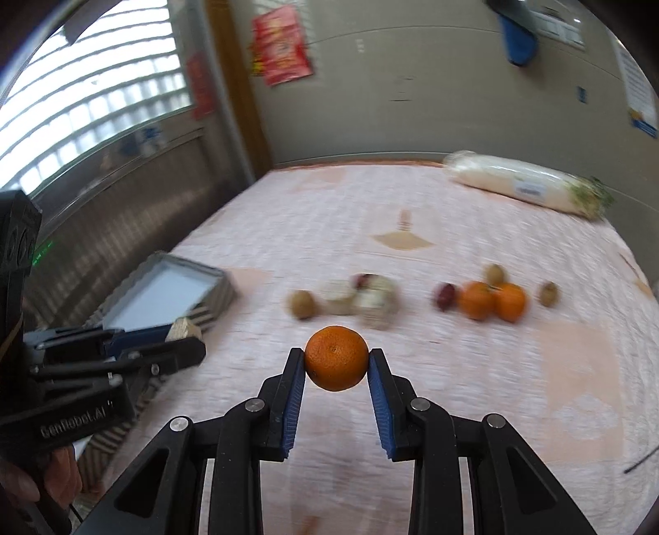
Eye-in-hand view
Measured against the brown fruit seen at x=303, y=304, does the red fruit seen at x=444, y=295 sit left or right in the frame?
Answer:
right
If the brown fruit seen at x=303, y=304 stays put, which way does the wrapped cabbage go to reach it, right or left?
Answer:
left
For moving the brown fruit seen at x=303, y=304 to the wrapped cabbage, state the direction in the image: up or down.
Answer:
up
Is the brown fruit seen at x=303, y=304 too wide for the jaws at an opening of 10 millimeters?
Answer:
yes
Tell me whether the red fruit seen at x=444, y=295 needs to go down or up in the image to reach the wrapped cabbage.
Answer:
up
